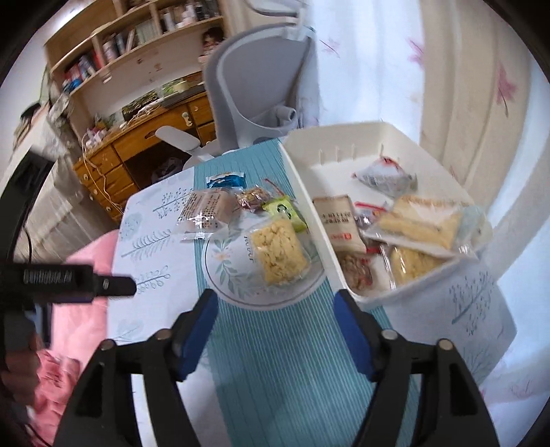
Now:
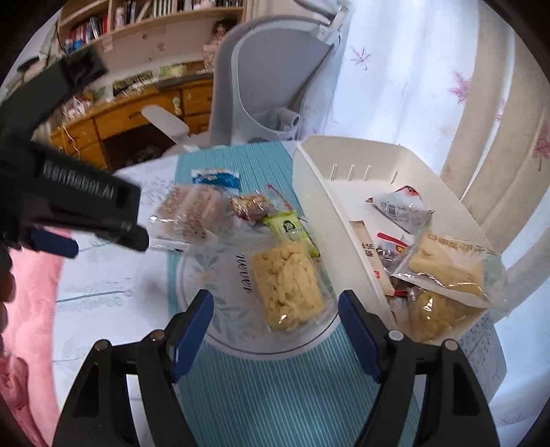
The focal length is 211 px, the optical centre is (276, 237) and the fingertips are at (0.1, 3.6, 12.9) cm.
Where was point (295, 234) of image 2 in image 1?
[285, 213]
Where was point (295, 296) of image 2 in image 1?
[282, 258]
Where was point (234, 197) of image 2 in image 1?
[238, 194]
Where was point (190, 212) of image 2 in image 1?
[205, 210]
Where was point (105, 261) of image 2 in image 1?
[147, 257]
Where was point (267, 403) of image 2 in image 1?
[268, 345]
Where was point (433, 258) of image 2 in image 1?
[402, 216]
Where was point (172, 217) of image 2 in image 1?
[193, 216]
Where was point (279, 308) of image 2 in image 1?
[271, 268]
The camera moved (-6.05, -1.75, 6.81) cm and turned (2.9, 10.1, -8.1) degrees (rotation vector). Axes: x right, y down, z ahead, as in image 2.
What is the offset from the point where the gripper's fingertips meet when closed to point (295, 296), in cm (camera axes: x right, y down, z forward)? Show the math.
Same point in image 1: (282, 258)
Lens distortion: small
Corrected for the turn = (282, 258) rotated by (-2.9, -10.1, 8.1) degrees = (241, 267)
Disparity in x = 241 - 295 = -54 px
Pixels from centre = 241 - 276 = -35 px
Depth = (focal length · move right - pixels from centre · move ahead) / disparity = (211 · (-6.05) - (-35) · 6.81) / (-54) = (-1276.55 - (-238.35)) / (-54) = -1038.2 / (-54) = 19.2 cm
Right of the camera ≈ 1.7 cm
Down from the camera ≈ 5.6 cm
From the fingertips = (right, down, depth) - fingertips = (1.7, 5.6, 19.2) - (0.1, 3.6, 12.9) = (1.6, 2.0, 6.3) cm
Is that point where the fingertips would close? no
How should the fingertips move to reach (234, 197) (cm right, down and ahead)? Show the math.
Same point in image 1: (238, 194)
Lens distortion: small
Corrected for the turn = (238, 194) rotated by (-2.9, -10.1, 8.1) degrees = (205, 196)
Disparity in x = 205 - 234 = -29 px
Pixels from centre = 205 - 276 = -71 px
Depth = (focal length · move right - pixels from centre · move ahead) / disparity = (211 · (-6.05) - (-71) · 6.81) / (-29) = (-1276.55 - (-483.51)) / (-29) = -793.04 / (-29) = 27.3 cm
Right of the camera ≈ -5.7 cm
Down from the camera ≈ -5.2 cm
From the fingertips = (right, down, depth) - fingertips = (-5.7, -5.2, 27.3) - (0.1, 3.6, 12.9) = (-5.8, -8.8, 14.4) cm
Is that point where the fingertips would close? no
